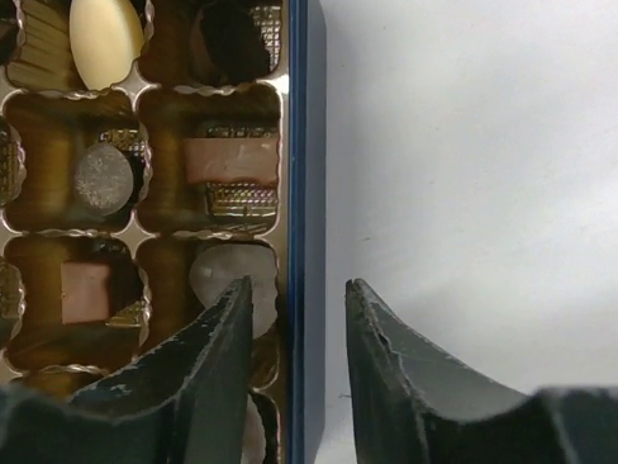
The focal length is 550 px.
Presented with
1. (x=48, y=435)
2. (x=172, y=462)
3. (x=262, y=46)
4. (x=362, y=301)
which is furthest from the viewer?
(x=262, y=46)

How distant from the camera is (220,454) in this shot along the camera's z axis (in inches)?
4.16

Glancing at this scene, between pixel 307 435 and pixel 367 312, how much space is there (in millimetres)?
60

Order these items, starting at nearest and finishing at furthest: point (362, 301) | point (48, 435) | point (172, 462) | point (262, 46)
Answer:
1. point (48, 435)
2. point (172, 462)
3. point (362, 301)
4. point (262, 46)

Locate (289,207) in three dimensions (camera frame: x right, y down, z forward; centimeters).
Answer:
(-0.5, -0.6, 14.2)

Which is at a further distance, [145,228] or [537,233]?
[537,233]

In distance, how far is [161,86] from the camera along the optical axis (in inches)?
6.21

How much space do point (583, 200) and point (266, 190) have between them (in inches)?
4.29

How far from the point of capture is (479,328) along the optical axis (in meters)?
0.19

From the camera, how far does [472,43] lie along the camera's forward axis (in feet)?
0.63

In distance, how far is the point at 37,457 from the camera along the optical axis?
0.04 metres

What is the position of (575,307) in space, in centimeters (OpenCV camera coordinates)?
(9.2, 2.6, 18.9)

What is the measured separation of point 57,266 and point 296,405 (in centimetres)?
9.0

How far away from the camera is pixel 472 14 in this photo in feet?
0.62

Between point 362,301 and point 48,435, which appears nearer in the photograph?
point 48,435

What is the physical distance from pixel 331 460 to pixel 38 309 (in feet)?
0.38

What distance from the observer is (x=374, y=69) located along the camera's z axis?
19.6 cm

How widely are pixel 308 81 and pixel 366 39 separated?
5.8 cm

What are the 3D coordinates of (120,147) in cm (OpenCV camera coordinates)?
(-6.8, -3.0, 19.6)

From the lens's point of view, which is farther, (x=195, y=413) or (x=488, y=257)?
(x=488, y=257)

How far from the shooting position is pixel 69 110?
17.8cm

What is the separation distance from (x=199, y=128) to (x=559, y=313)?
13.9cm

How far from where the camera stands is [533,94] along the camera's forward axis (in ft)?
0.62
